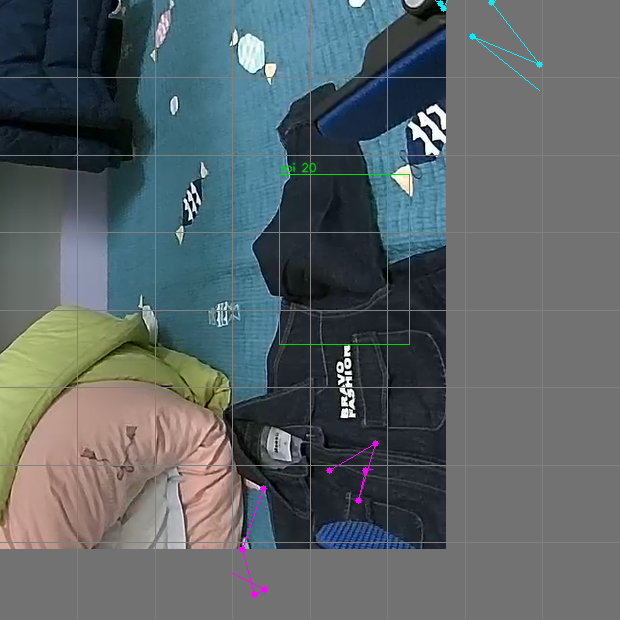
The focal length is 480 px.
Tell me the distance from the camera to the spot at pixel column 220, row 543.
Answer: 70.9 centimeters
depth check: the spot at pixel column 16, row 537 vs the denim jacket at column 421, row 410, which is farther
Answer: the spot at pixel column 16, row 537
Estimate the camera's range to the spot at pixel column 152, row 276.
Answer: 109.8 centimeters
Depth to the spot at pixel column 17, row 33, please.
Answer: 92.1 centimeters
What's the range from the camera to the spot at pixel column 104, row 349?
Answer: 84.2 centimeters
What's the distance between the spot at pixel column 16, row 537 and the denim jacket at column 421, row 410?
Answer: 64.1 centimeters
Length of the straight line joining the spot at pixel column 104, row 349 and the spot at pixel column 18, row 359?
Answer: 18.5 centimeters
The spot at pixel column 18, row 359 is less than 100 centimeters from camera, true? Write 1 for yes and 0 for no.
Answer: 1
